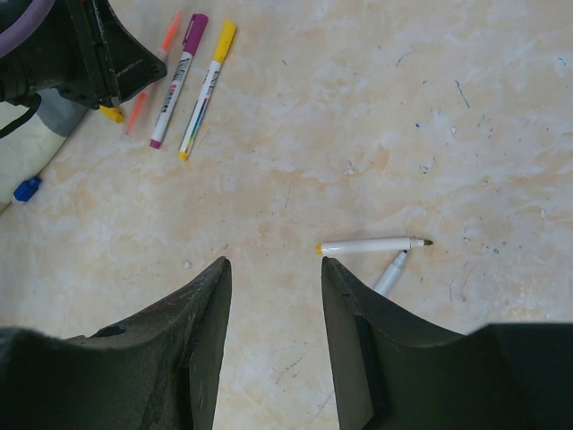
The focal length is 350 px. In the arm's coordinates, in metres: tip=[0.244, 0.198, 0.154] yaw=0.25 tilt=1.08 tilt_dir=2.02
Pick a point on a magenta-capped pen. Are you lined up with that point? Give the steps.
Magenta-capped pen: at (198, 24)
Spot straight below the gripper: (342, 271)
Offset right in the picture ≈ -0.132 m
Offset up in the picture ≈ 0.240 m
Picture right, in the arm's axes = (cos(yaw), sin(yaw)) = (cos(0.25), sin(0.25)) = (0.969, 0.247)
Picture up, in the arm's axes = (-sin(yaw), cos(yaw)) = (-0.247, 0.969)
Move = offset right * picture right + offset up * picture up = -0.132 * (0.969, 0.247) + 0.240 * (-0.247, 0.969) = (-0.187, 0.200) m
Target = tip + move = (0.244, 0.198) + (-0.187, 0.200) = (0.057, 0.398) m
Length of the move = sqrt((-0.187)^2 + 0.200^2) = 0.274 m
Lined up (within 0.02 m)? 0.274 >= 0.02, so no
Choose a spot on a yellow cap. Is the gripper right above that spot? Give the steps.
Yellow cap: at (229, 27)
Spot straight below the gripper: (342, 271)
Offset right in the picture ≈ -0.097 m
Offset up in the picture ≈ 0.228 m
Picture right, in the arm's axes = (cos(yaw), sin(yaw)) = (cos(0.25), sin(0.25)) = (0.969, 0.247)
Picture up, in the arm's axes = (-sin(yaw), cos(yaw)) = (-0.247, 0.969)
Move = offset right * picture right + offset up * picture up = -0.097 * (0.969, 0.247) + 0.228 * (-0.247, 0.969) = (-0.150, 0.197) m
Target = tip + move = (0.244, 0.198) + (-0.150, 0.197) = (0.094, 0.395) m
Length of the move = sqrt((-0.150)^2 + 0.197^2) = 0.248 m
Lined up (within 0.02 m)? 0.248 >= 0.02, so no
